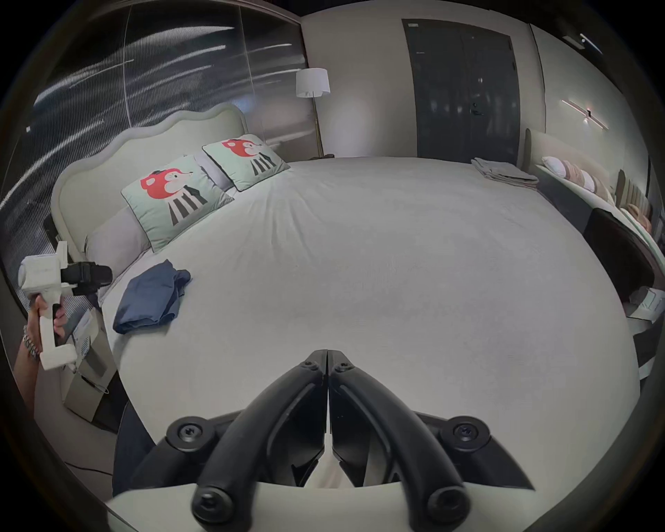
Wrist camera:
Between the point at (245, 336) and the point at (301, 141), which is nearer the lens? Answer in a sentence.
Out of the point at (301, 141) and the point at (245, 336), closest to the camera is the point at (245, 336).

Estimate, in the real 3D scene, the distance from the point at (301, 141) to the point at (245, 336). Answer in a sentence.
The real-world distance between the point at (301, 141) and the point at (245, 336) is approximately 97.8 inches.

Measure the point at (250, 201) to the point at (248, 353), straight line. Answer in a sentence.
The point at (250, 201) and the point at (248, 353) sit about 26.0 inches from each other.

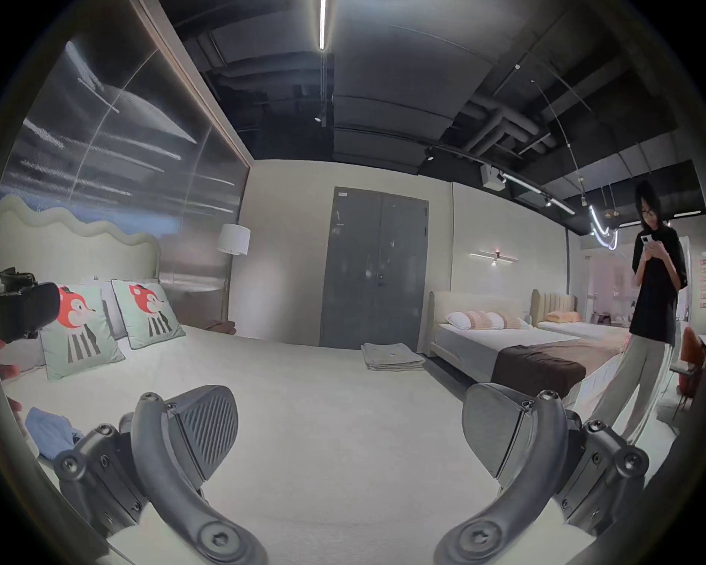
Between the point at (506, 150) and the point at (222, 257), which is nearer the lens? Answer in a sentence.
Out of the point at (222, 257) and the point at (506, 150), closest to the camera is the point at (222, 257).

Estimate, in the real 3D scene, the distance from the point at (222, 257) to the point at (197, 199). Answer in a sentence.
The real-world distance between the point at (222, 257) and the point at (197, 199) is approximately 35.0 inches.

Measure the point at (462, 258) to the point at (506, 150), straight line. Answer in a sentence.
The point at (462, 258) and the point at (506, 150) sit about 97.4 inches from each other.

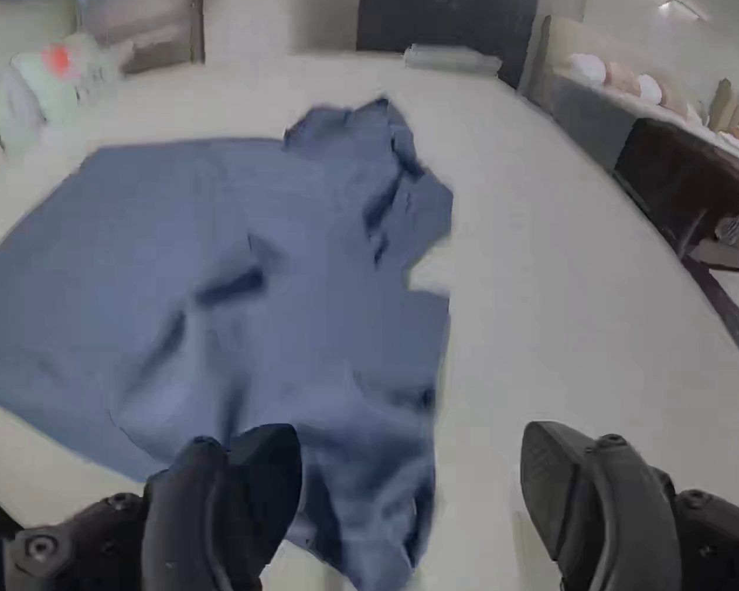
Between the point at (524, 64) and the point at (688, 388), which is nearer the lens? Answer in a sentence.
Out of the point at (688, 388) and the point at (524, 64), closest to the camera is the point at (688, 388).

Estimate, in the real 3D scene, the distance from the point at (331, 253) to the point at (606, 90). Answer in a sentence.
The real-world distance between the point at (331, 253) and the point at (606, 90) is approximately 95.1 inches.

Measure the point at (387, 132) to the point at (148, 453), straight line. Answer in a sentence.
The point at (387, 132) and the point at (148, 453) sit about 16.9 inches from each other.

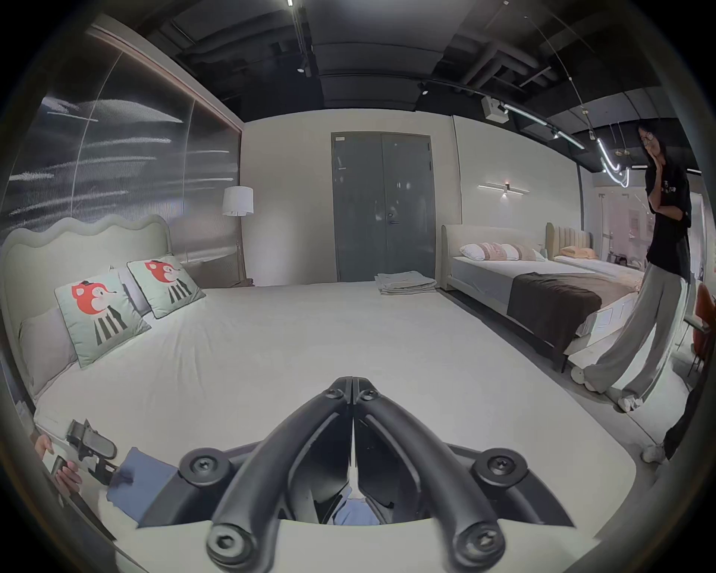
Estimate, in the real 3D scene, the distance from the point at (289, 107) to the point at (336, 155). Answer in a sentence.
The real-world distance between the point at (289, 107) and the point at (336, 155) is approximately 45.9 inches.

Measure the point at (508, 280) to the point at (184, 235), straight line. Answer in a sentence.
The point at (508, 280) and the point at (184, 235) sit about 117.4 inches from each other.

